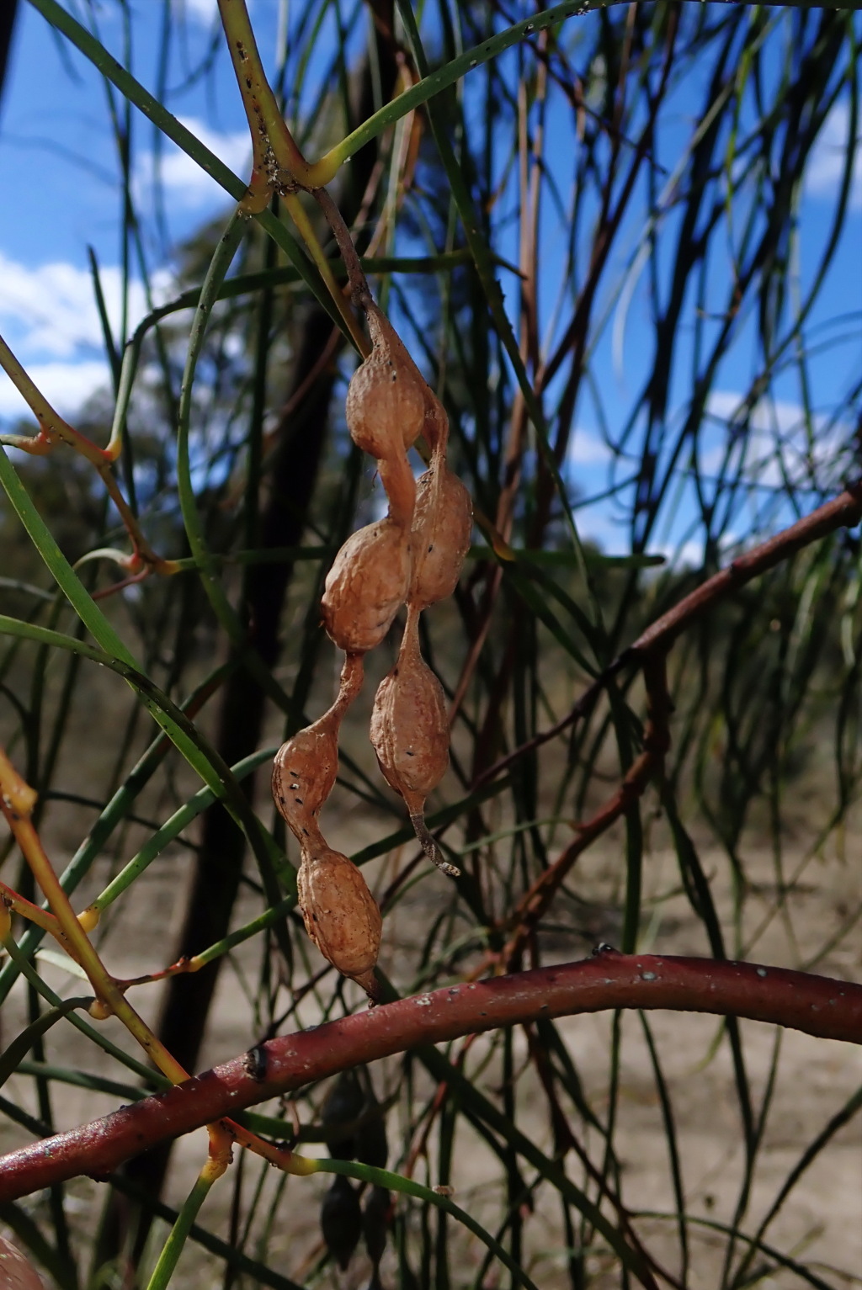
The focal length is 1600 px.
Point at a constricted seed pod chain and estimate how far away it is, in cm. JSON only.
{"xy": [363, 624], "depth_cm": 21.0}
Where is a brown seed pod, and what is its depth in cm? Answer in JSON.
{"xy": [412, 735], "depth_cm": 21.2}
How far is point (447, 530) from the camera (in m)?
0.21
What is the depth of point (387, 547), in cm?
20.8
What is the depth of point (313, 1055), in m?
0.21
